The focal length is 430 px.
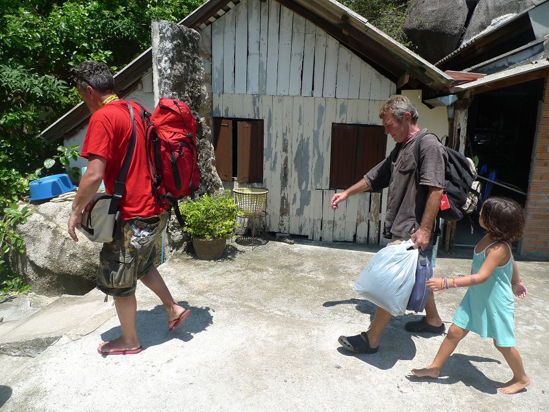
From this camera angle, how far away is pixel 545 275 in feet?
18.0

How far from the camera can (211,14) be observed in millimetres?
6152

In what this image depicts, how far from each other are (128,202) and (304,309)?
2.15m

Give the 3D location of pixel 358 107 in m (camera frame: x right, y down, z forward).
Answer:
(1.22, -1.43, 6.31)

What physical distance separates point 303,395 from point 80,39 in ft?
23.5

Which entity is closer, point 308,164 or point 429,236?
point 429,236

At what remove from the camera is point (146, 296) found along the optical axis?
4.59 metres

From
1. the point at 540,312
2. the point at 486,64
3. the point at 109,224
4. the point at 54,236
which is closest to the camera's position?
the point at 109,224

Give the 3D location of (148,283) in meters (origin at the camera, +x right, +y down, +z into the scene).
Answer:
(-1.03, 0.64, 3.56)

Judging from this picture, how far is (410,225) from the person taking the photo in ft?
11.1

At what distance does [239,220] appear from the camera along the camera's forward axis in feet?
22.5

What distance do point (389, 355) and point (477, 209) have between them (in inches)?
204

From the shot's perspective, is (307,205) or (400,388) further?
(307,205)

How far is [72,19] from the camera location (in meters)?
7.43

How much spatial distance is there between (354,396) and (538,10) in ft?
22.3

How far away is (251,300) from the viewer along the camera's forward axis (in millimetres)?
4594

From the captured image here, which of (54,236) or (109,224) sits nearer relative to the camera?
(109,224)

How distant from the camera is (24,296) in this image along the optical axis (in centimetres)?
603

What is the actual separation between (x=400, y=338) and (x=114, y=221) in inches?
102

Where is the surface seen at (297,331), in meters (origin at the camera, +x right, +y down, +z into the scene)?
(0.21, 1.14, 3.95)

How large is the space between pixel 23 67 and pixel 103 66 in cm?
498

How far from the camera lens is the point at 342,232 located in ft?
22.0

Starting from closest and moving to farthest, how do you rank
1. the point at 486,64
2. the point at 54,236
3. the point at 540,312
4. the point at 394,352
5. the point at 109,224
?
the point at 109,224 → the point at 394,352 → the point at 540,312 → the point at 54,236 → the point at 486,64
